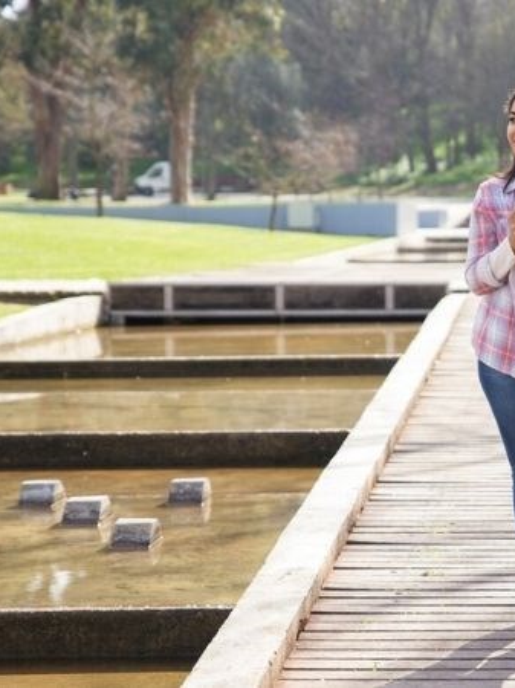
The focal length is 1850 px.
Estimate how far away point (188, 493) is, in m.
12.336
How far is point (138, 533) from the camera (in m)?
10.797
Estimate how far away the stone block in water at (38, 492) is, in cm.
1230.5
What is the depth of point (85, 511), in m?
11.648
